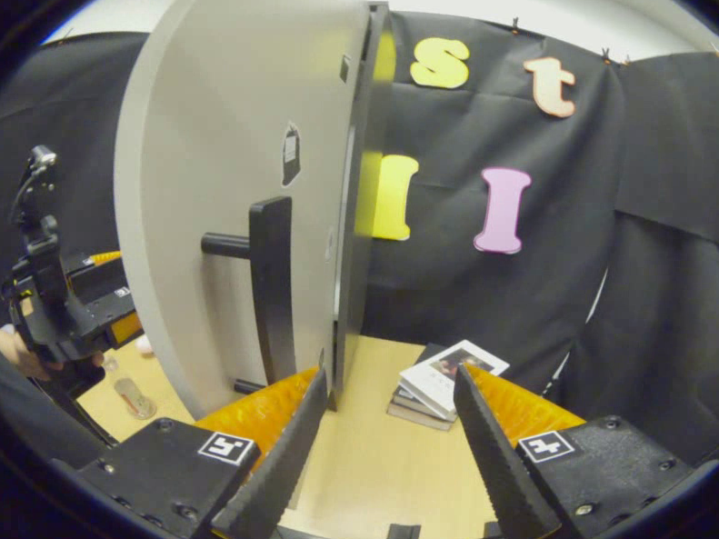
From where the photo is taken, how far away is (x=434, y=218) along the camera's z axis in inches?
34.08

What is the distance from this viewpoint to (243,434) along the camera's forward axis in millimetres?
83

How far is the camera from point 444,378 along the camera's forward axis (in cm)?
58.7

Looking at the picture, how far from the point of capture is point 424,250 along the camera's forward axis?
0.885 metres

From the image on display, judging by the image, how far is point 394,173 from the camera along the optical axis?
0.853 m

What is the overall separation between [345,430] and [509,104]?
3.897 feet

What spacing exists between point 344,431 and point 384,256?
58.8 cm

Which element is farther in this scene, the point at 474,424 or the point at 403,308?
the point at 403,308

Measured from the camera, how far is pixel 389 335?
0.969 m

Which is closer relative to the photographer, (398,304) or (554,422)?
(554,422)

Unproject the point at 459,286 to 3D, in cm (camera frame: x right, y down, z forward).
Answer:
(32.1, 6.5, 89.5)

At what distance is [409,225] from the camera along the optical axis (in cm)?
88.0

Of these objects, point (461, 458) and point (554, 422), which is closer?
point (554, 422)

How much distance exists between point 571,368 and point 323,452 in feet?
3.008

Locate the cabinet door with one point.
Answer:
(227, 172)

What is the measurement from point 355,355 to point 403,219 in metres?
0.485

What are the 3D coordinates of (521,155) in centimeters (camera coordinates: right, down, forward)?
(52.1, -42.0, 77.1)

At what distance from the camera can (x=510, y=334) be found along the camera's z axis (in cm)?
89.5
